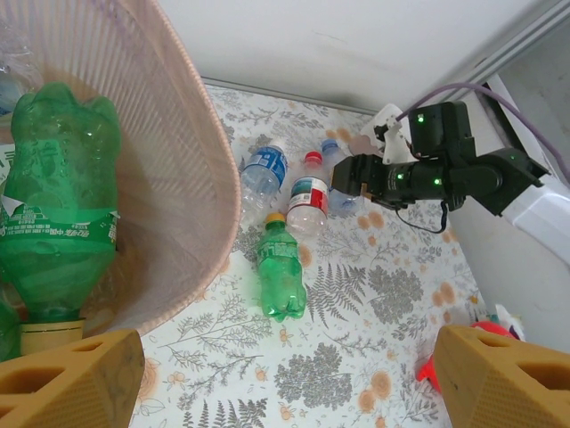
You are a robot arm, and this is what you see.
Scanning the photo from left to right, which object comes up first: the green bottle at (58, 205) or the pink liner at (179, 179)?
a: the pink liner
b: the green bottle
b

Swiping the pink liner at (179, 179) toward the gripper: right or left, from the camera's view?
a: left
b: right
b

